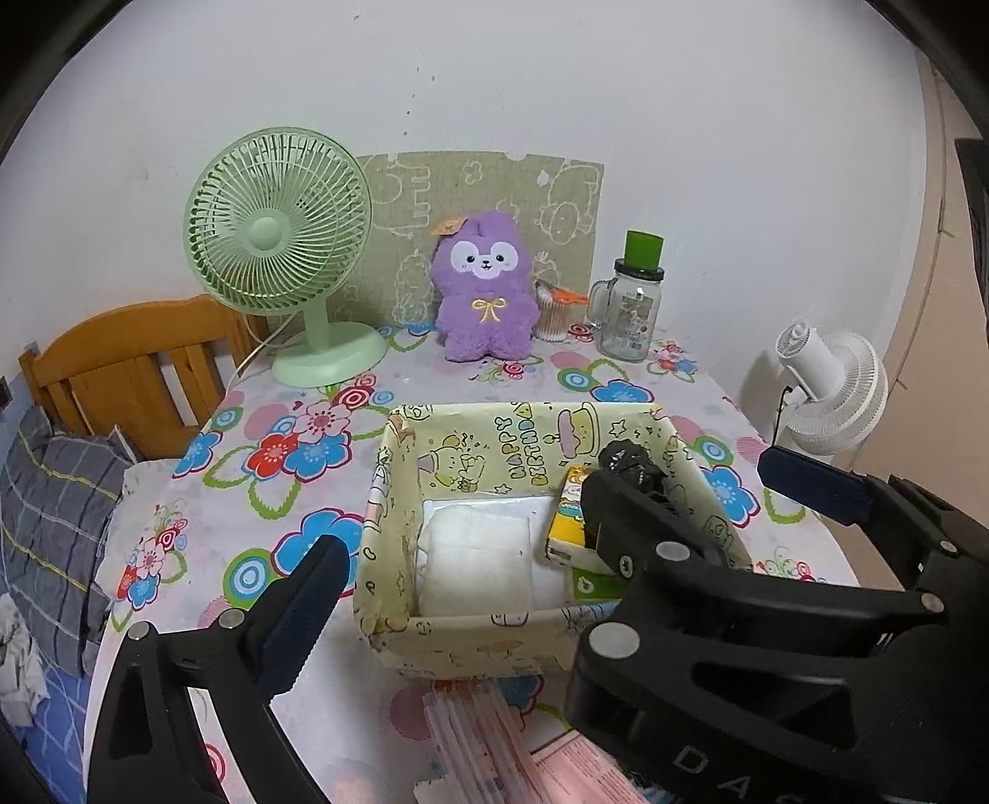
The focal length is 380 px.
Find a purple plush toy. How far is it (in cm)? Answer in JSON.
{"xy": [489, 313], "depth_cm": 47.6}
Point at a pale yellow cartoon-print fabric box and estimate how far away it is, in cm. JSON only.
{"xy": [482, 450], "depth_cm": 27.0}
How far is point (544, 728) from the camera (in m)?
0.17
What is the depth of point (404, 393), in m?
0.44
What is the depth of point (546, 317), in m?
0.55
